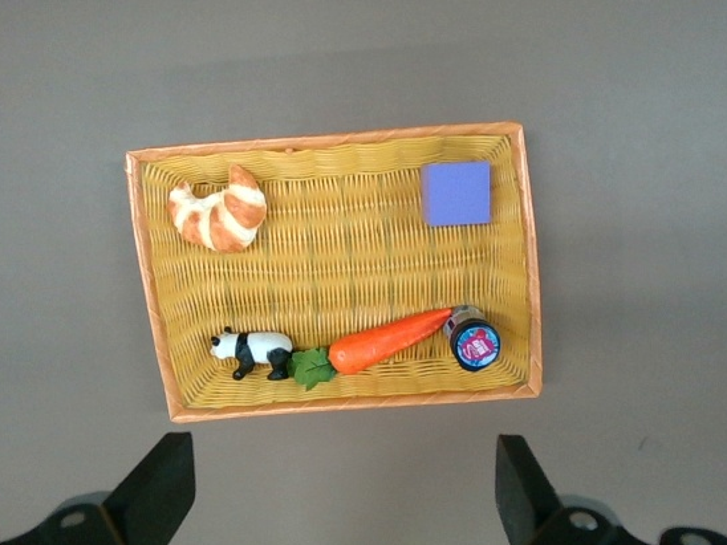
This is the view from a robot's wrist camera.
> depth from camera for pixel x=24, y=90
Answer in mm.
Estimated at 562 mm.
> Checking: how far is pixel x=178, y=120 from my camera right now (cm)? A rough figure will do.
Roughly 56 cm.
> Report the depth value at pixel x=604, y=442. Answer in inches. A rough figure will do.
Depth: 24 in.
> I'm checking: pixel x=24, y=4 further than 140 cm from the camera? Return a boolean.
False
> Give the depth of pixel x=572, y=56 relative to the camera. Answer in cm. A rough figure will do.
Pixel x=572, y=56 sits about 54 cm away.
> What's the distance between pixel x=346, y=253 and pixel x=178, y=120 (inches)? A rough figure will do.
9 in
